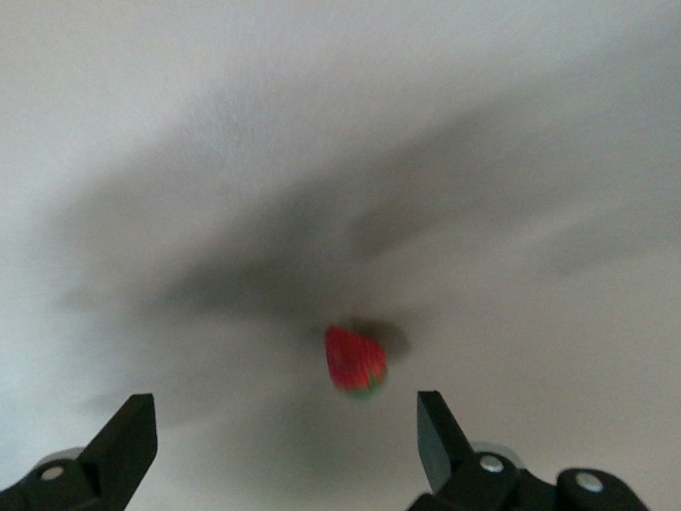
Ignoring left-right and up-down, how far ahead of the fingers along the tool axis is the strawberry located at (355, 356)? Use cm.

5.8

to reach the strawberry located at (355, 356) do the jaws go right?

yes

